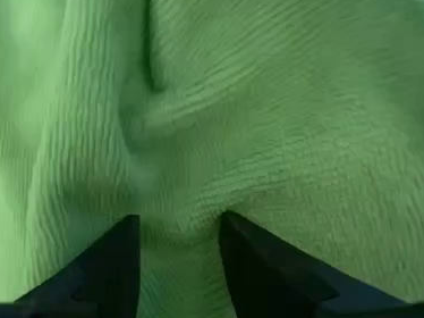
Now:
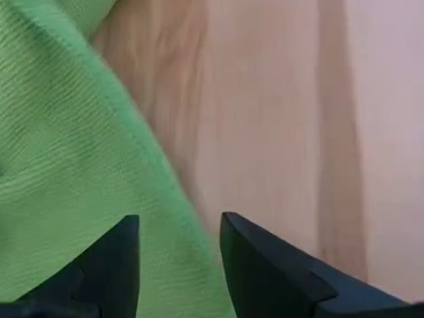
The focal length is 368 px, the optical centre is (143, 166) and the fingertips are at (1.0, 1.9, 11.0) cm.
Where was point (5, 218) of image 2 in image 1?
[179, 143]
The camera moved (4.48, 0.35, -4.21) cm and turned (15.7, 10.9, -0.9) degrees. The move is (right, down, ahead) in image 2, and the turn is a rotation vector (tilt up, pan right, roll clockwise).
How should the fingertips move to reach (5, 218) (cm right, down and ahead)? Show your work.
Same point in image 1: (179, 143)
Lens distortion: small
Without the rotation = (179, 143) rotated by (-15.7, -10.9, 0.9) degrees = (108, 245)
Parallax in x = 108 - 5 = 103 px
Pixels from centre = 108 - 143 = -35 px
Depth = (focal length * move right - pixels from centre * move ahead) / parallax = (368 * 4.48 - (-35) * (-4.21)) / 103 = (1648.64 - 147.35) / 103 = 1501.29 / 103 = 14.6 cm
Right of the camera = (x - centre x) * depth / focal length = (5 - 143) * 14.6 / 368 = -5.5 cm
Down from the camera = (y - centre y) * depth / focal length = (218 - 166) * 14.6 / 368 = 2.1 cm
From the fingertips = (right, down, depth) - fingertips = (-5.5, 2.1, 14.6) - (1.0, 1.9, 11.0) = (-6.5, 0.2, 3.6) cm
Would the fingertips close on that exact spot? no
